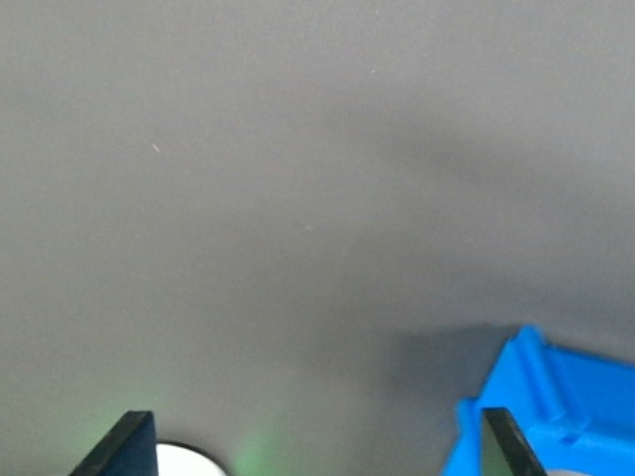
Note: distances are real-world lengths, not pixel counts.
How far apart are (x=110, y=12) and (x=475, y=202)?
358mm

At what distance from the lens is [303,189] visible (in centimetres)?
52.6

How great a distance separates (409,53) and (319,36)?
0.076 meters

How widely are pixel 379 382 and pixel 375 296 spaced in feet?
0.381

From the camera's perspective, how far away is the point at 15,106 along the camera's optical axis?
51.8cm

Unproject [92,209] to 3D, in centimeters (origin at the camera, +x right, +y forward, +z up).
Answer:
(-22.1, 55.9, 2.8)

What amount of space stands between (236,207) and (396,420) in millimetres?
319

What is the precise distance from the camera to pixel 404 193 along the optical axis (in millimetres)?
518

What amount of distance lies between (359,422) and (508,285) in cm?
24.8

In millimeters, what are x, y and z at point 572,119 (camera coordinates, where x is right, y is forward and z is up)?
(223, 469, 104)

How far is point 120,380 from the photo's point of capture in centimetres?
66.2

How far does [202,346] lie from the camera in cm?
62.7

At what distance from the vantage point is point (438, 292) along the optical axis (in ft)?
1.849

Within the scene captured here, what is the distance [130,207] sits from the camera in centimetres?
55.4

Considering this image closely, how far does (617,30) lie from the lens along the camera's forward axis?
432 mm

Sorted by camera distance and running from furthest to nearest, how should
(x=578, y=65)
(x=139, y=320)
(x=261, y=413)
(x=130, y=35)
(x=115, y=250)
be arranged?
(x=261, y=413), (x=139, y=320), (x=115, y=250), (x=130, y=35), (x=578, y=65)

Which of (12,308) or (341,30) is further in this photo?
(12,308)

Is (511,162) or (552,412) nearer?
(552,412)

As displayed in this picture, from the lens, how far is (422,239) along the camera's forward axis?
537 millimetres

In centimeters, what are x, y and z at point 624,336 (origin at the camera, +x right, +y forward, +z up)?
(32.6, 56.6, -10.5)

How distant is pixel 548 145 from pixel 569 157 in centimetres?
2.4

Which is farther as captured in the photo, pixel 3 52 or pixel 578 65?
pixel 3 52

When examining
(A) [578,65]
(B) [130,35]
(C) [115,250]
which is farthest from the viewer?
(C) [115,250]
